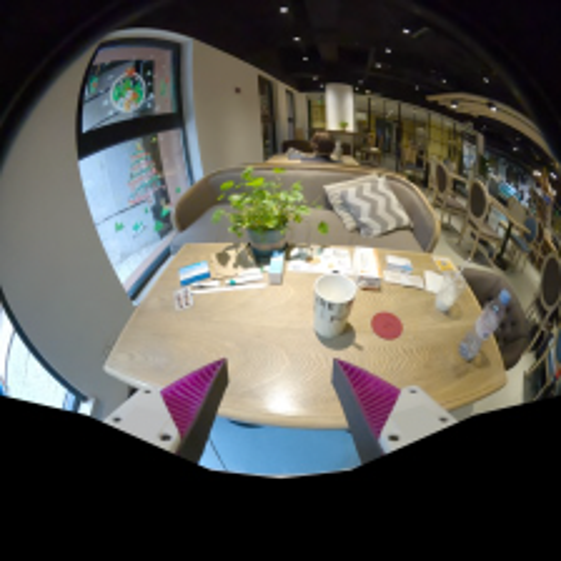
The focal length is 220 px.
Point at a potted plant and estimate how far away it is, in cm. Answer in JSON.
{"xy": [271, 211], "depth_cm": 63.4}
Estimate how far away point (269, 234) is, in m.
0.689
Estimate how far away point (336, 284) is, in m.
0.491
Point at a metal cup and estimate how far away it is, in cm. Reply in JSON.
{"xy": [334, 306], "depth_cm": 42.5}
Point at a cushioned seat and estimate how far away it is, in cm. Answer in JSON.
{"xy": [339, 236], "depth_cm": 129.8}
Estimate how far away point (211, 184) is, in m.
1.660
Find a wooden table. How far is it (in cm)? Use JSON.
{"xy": [251, 371], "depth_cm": 44.3}
